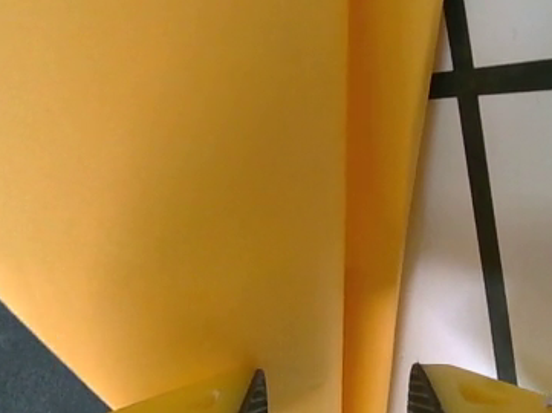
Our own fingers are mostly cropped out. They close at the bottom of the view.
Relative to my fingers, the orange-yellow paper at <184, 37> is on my left.
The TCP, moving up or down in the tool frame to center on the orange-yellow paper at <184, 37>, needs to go 5.3 centimeters up.
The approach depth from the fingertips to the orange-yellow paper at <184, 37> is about 1.3 centimeters.
